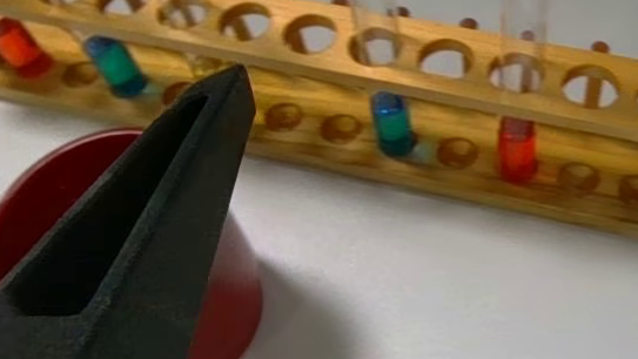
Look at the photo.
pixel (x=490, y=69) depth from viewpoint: 302mm
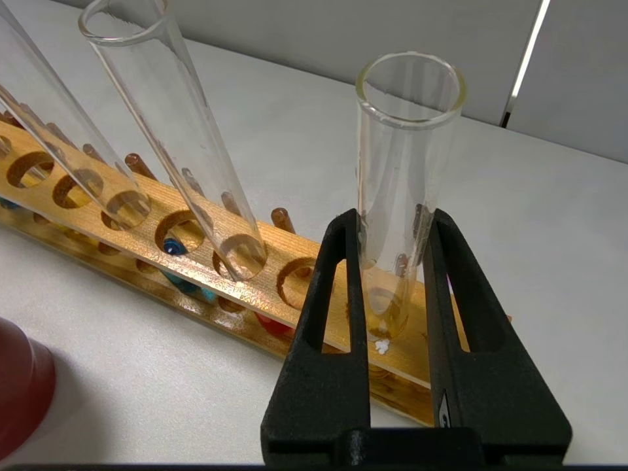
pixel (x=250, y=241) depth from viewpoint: 158mm
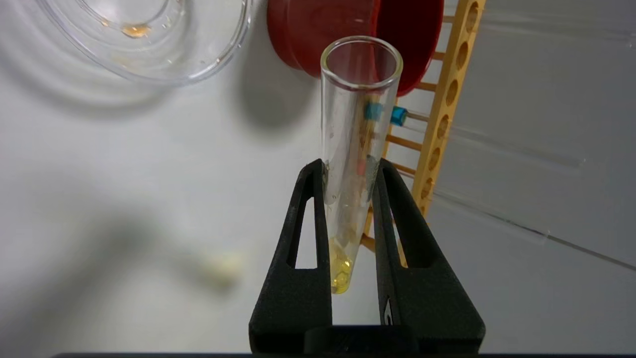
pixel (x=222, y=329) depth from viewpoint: 283mm
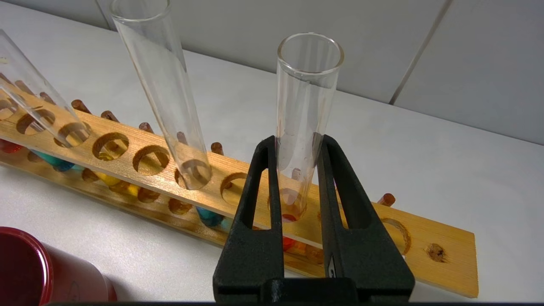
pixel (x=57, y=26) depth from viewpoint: 393mm
